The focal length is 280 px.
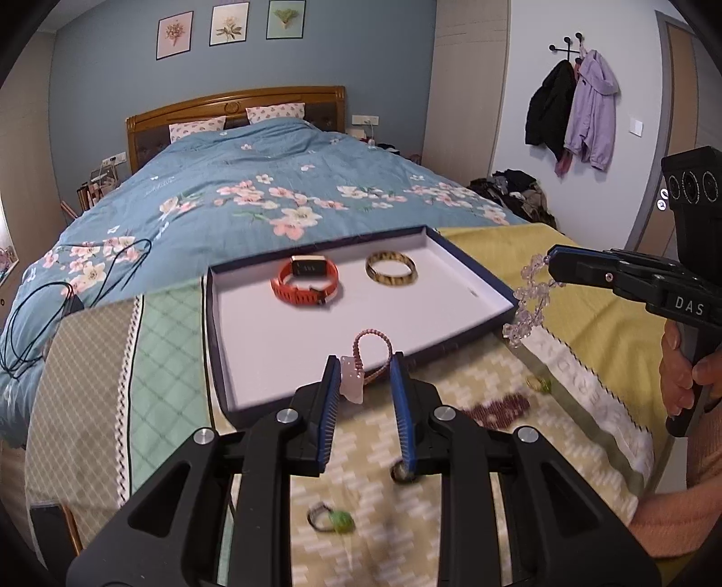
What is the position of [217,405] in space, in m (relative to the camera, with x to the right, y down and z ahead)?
(-0.115, 0.089, 0.182)

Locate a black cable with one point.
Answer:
(54, 289)

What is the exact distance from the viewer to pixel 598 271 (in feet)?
0.388

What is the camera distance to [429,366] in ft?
0.764

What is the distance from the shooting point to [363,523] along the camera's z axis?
12.7 centimetres

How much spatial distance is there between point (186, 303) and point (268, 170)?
2.687 ft

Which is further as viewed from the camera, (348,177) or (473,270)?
(348,177)

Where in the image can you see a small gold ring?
(539,384)

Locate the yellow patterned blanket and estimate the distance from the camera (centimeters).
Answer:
(451, 375), 22.6 centimeters

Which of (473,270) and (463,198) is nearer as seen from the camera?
(473,270)

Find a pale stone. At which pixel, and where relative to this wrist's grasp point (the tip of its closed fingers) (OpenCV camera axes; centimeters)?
[356,379], offset (-0.3, 0.6, -0.7)

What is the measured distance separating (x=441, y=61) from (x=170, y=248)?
2681mm

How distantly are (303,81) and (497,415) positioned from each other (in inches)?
95.46

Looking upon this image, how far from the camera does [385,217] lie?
65.6 centimetres

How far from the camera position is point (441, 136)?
2.198m

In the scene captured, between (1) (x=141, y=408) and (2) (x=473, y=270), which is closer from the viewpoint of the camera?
(1) (x=141, y=408)

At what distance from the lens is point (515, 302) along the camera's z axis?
27.4cm

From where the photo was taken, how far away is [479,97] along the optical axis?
166.0cm

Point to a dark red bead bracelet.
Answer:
(496,406)

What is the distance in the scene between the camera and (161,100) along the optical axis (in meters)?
1.315

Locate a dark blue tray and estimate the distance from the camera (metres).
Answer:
(211, 336), 0.203 metres

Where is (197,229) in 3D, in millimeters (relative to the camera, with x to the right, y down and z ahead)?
(-348, -129, 495)

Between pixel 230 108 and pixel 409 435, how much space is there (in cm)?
228.8
